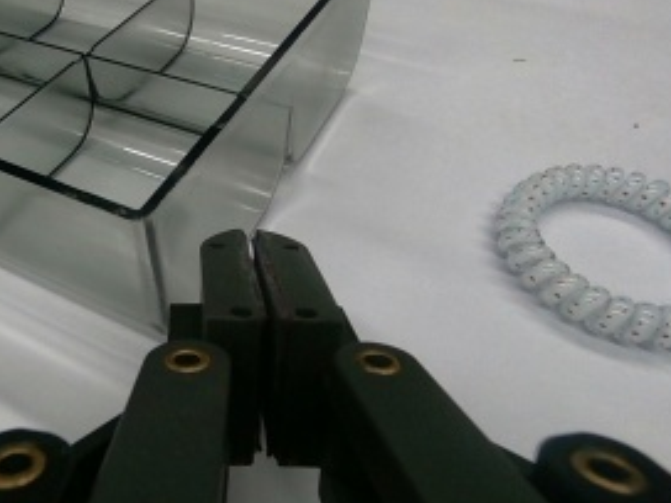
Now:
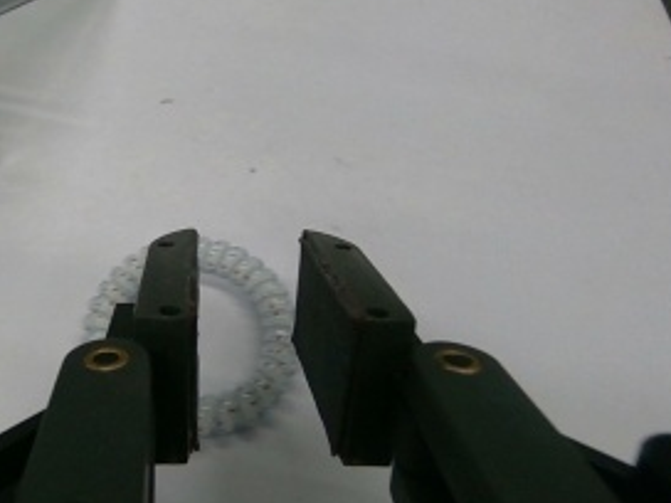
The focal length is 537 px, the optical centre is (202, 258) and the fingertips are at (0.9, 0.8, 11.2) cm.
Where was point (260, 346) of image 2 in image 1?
out of view
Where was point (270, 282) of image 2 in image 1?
out of view
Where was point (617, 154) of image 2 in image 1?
out of view
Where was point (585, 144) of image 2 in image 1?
out of view
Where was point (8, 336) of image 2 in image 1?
[403, 230]
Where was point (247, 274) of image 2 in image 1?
out of view
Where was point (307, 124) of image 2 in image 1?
out of view
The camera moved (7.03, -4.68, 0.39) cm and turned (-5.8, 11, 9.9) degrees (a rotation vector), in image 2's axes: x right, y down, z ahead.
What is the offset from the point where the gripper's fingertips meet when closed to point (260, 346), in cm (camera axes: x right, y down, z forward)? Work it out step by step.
In image 1: out of view, so can't triangulate
Depth ≈ 13.3 cm
Right of the camera = (x − centre x) × depth / focal length = (260 − 202) × 13.3 / 537 = 1.4 cm
Down from the camera = (y − centre y) × depth / focal length = (346 − 258) × 13.3 / 537 = 2.2 cm
From the fingertips = (right, down, depth) − fingertips = (1.4, 2.2, 13.3) − (0.9, 0.8, 11.2) = (0.5, 1.4, 2.1) cm
If I closed now, would that point be between the fingertips? no
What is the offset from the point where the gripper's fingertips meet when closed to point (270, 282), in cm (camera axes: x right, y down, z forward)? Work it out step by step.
In image 1: out of view, so can't triangulate
Depth ≈ 13.5 cm
Right of the camera = (x − centre x) × depth / focal length = (270 − 202) × 13.5 / 537 = 1.7 cm
Down from the camera = (y − centre y) × depth / focal length = (282 − 258) × 13.5 / 537 = 0.6 cm
From the fingertips = (right, down, depth) − fingertips = (1.7, 0.6, 13.5) − (0.9, 0.8, 11.2) = (0.8, -0.2, 2.3) cm
If I closed now, would that point be between the fingertips? no
